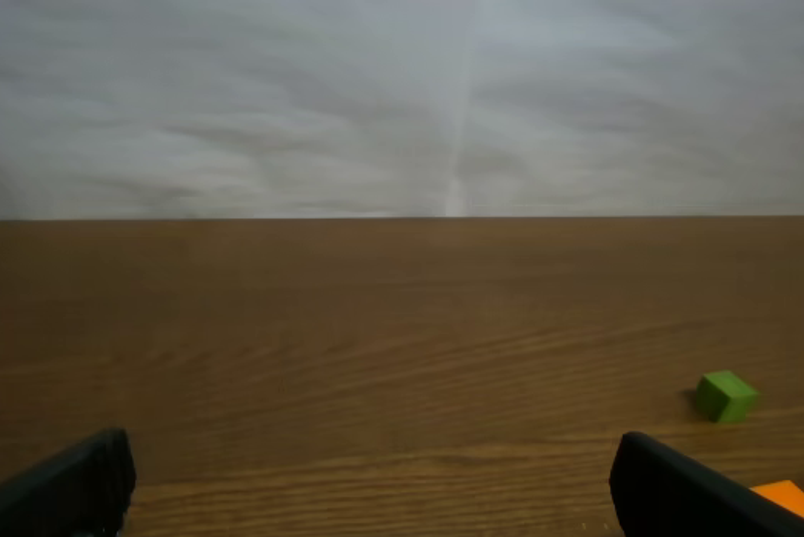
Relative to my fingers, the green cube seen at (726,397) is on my right.
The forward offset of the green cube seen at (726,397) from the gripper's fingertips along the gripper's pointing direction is 9.1 inches.
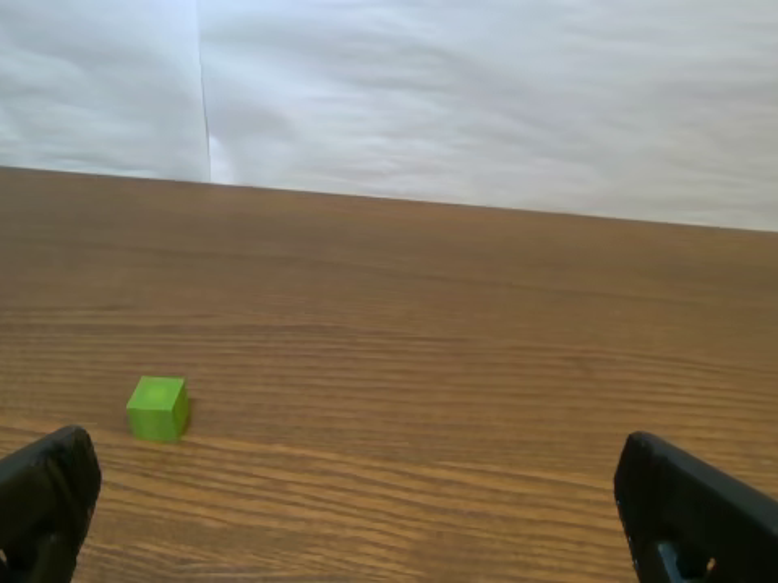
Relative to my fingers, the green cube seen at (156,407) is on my left.
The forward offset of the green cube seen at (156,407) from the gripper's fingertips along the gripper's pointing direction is 6.4 inches.
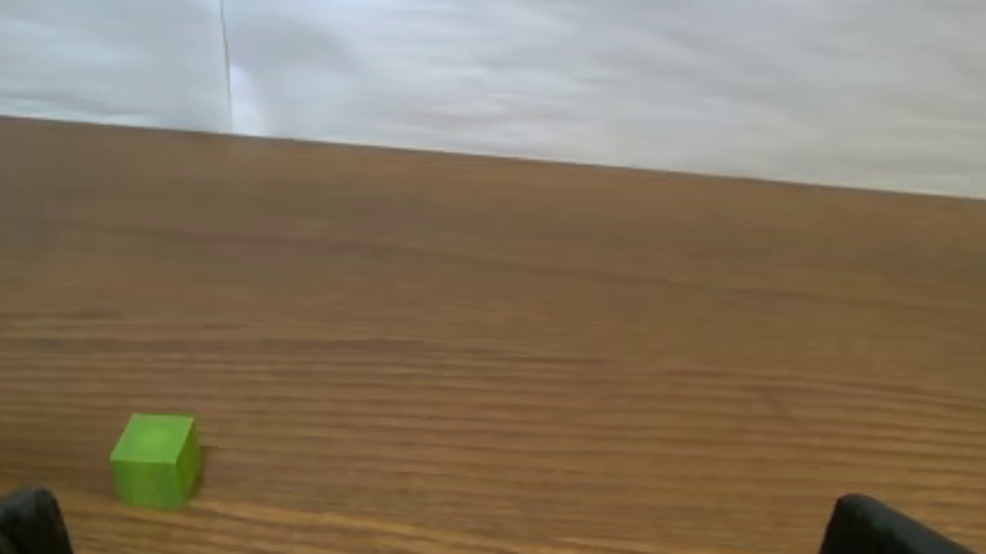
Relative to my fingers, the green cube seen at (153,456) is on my left.
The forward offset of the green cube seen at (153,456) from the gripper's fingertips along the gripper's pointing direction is 6.5 inches.
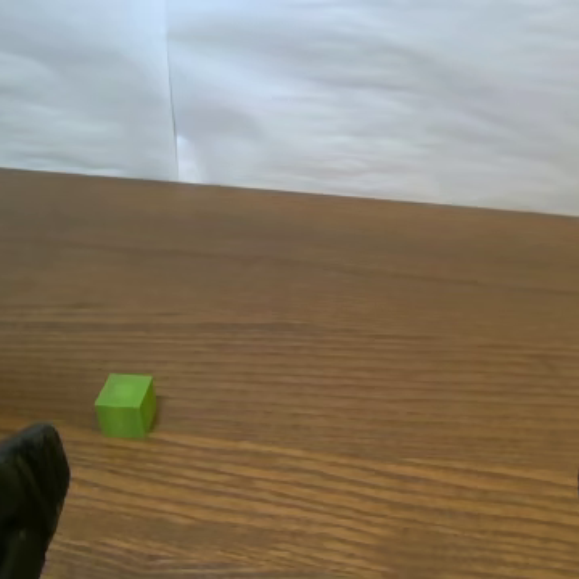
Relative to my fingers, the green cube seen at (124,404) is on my left.
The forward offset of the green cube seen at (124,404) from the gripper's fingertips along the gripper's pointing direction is 6.4 inches.
